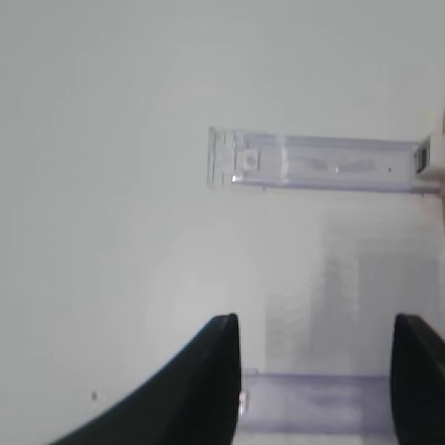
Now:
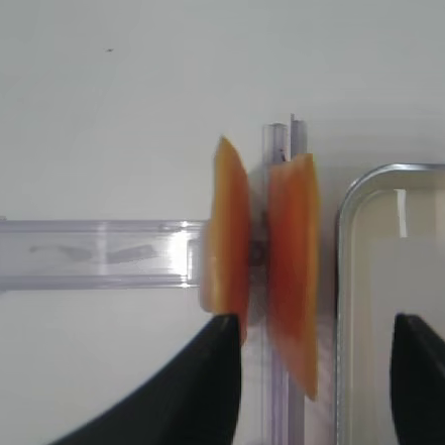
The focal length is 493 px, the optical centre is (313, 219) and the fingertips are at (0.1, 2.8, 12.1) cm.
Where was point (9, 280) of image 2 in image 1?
[269, 179]
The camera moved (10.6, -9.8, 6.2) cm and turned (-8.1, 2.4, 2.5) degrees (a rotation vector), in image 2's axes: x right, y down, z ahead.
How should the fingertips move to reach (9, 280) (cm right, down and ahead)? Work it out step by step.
Match in image 1: (269, 179)
Lens distortion: small
With the camera's turn undone = (269, 179) rotated by (8.1, -2.4, -2.5) degrees = (244, 110)
Disparity in x = 244 - 9 = 235 px
Pixels from centre = 244 - 313 = -69 px
Depth = (focal length · move right - pixels from centre · move ahead) / disparity = (493 · 10.6 - (-69) · 6.2) / 235 = (5225.8 - (-427.8)) / 235 = 5653.6 / 235 = 24.1 cm
Right of the camera ≈ -14.7 cm
Down from the camera ≈ 2.9 cm
From the fingertips = (right, down, depth) - fingertips = (-14.7, 2.9, 24.1) - (0.1, 2.8, 12.1) = (-14.8, 0.1, 12.0) cm
If I closed now, would that point be between the fingertips? no
